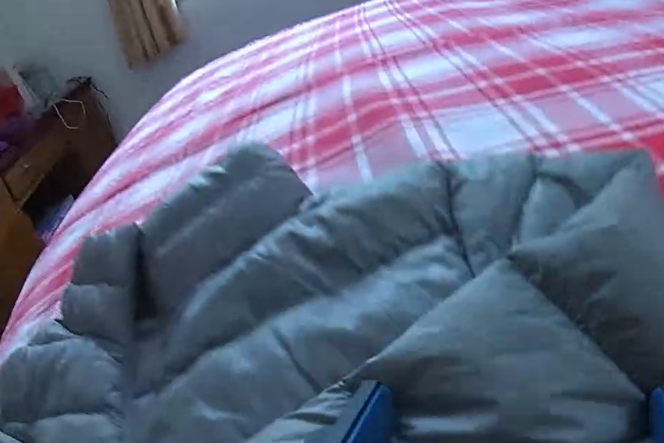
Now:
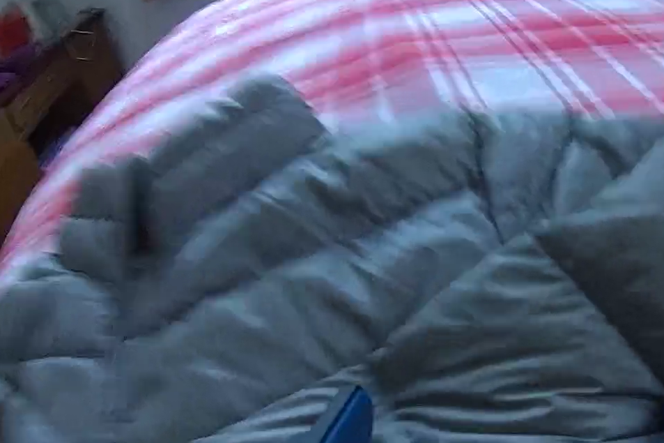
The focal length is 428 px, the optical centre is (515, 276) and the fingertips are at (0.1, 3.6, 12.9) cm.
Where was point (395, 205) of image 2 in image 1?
[375, 252]
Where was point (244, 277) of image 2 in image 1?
[241, 329]
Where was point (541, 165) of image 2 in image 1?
[508, 205]
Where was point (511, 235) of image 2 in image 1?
[483, 268]
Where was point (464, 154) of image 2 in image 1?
[437, 202]
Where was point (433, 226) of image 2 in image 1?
[412, 268]
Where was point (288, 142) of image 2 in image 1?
[276, 205]
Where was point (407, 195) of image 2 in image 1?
[387, 242]
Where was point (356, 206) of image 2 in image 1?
[339, 255]
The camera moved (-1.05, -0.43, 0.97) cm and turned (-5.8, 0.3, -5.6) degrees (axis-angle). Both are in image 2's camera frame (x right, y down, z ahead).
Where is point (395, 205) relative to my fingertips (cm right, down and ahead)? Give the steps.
Same point in image 1: (375, 252)
Lens distortion: too large to triangulate
Estimated depth ≈ 14.9 cm
Right of the camera ≈ -4.3 cm
Down from the camera ≈ -2.6 cm
From the fingertips = (right, down, depth) - fingertips = (-4.3, -2.6, 14.9) - (0.1, 3.6, 12.9) = (-4.4, -6.2, 2.0) cm
Between the fingers? no
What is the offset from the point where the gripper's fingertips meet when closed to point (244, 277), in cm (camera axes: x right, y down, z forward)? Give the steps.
Same point in image 1: (241, 329)
Lens distortion: too large to triangulate
Estimated depth ≈ 13.5 cm
Right of the camera ≈ -10.0 cm
Down from the camera ≈ 0.0 cm
From the fingertips = (right, down, depth) - fingertips = (-10.0, 0.0, 13.5) - (0.1, 3.6, 12.9) = (-10.1, -3.6, 0.6) cm
Between the fingers? no
